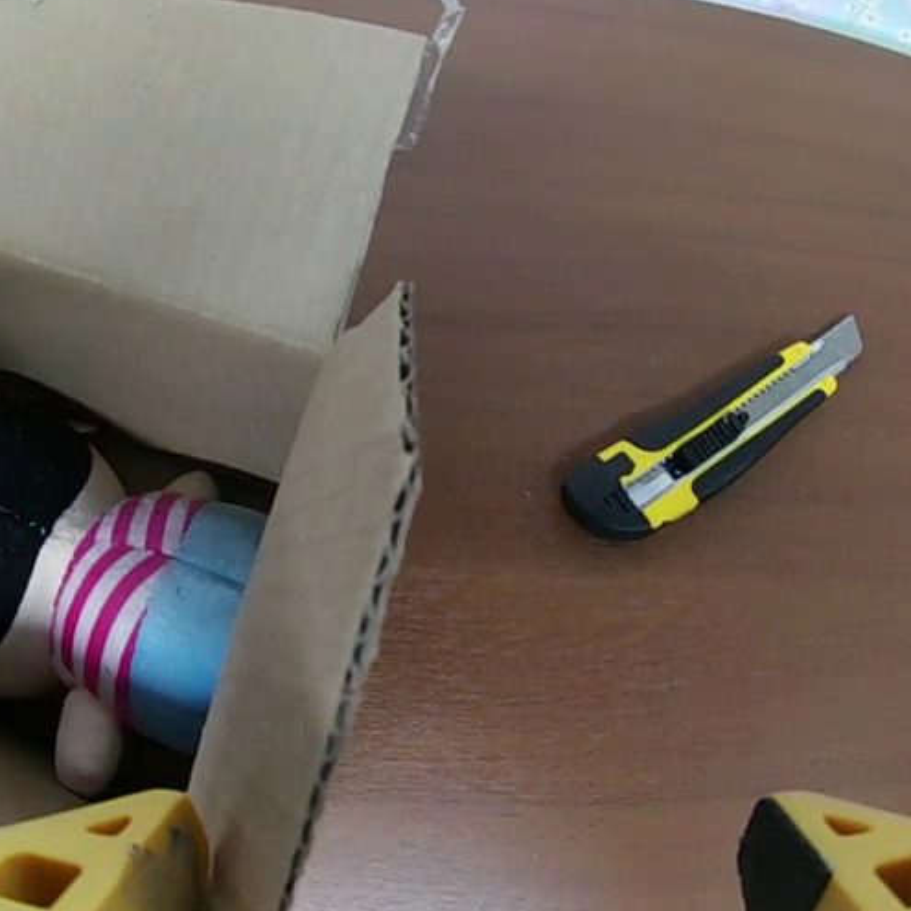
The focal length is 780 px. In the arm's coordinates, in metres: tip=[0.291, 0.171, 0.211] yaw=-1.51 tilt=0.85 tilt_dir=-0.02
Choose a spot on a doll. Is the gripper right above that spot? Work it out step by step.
Doll: at (21, 578)
Where the gripper would land: (449, 764)
Gap right in the image: about -0.135 m
Gap up in the image: about 0.047 m
Image right, in the arm's axes = (cos(yaw), sin(yaw)) = (cos(-1.51), sin(-1.51)) = (0.061, -0.998)
Image up, in the arm's axes = (-sin(yaw), cos(yaw)) = (0.998, 0.061)
Move = gap right * image right + gap up * image up = -0.135 * (0.061, -0.998) + 0.047 * (0.998, 0.061) = (0.039, 0.138) m
Target = tip + move = (0.291, 0.171) + (0.039, 0.138) = (0.330, 0.309) m
Distance to move = sqrt(0.039^2 + 0.138^2) = 0.143 m
Lined up (within 0.02 m)? 0.143 >= 0.02, so no
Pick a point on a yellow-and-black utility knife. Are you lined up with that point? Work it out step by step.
Yellow-and-black utility knife: at (645, 481)
Where the gripper would land: (449, 764)
Gap right in the image: about 0.076 m
Gap up in the image: about 0.109 m
Image right, in the arm's axes = (cos(yaw), sin(yaw)) = (cos(-1.51), sin(-1.51)) = (0.061, -0.998)
Image up, in the arm's axes = (-sin(yaw), cos(yaw)) = (0.998, 0.061)
Move = gap right * image right + gap up * image up = 0.076 * (0.061, -0.998) + 0.109 * (0.998, 0.061) = (0.113, -0.069) m
Target = tip + move = (0.291, 0.171) + (0.113, -0.069) = (0.404, 0.102) m
Distance to move = sqrt(0.113^2 + (-0.069)^2) = 0.132 m
Lined up (within 0.02 m)? 0.132 >= 0.02, so no
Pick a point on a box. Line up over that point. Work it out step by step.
Box: at (109, 197)
Where the gripper would land: (449, 764)
Gap right in the image: about -0.084 m
Gap up in the image: about 0.119 m
Image right, in the arm's axes = (cos(yaw), sin(yaw)) = (cos(-1.51), sin(-1.51)) = (0.061, -0.998)
Image up, in the arm's axes = (-sin(yaw), cos(yaw)) = (0.998, 0.061)
Move = gap right * image right + gap up * image up = -0.084 * (0.061, -0.998) + 0.119 * (0.998, 0.061) = (0.114, 0.091) m
Target = tip + move = (0.291, 0.171) + (0.114, 0.091) = (0.405, 0.262) m
Distance to move = sqrt(0.114^2 + 0.091^2) = 0.146 m
Lined up already (within 0.02 m)? 0.146 >= 0.02, so no
